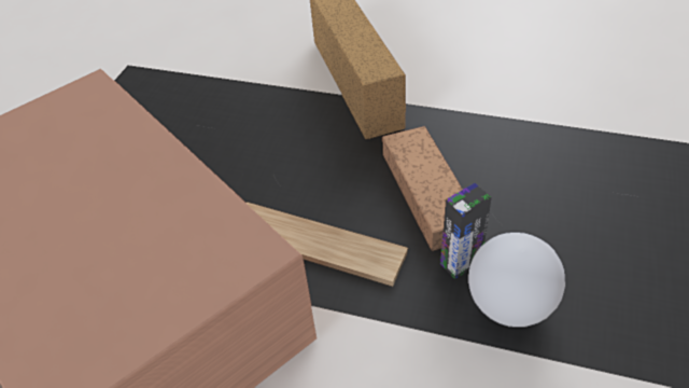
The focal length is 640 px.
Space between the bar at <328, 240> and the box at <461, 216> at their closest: 23 millimetres
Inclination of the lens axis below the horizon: 46 degrees
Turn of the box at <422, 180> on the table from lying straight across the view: 74 degrees
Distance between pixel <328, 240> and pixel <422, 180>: 75 millimetres
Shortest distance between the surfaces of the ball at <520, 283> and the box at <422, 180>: 27 millimetres
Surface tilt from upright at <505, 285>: 42 degrees
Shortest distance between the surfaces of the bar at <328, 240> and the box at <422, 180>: 15 millimetres
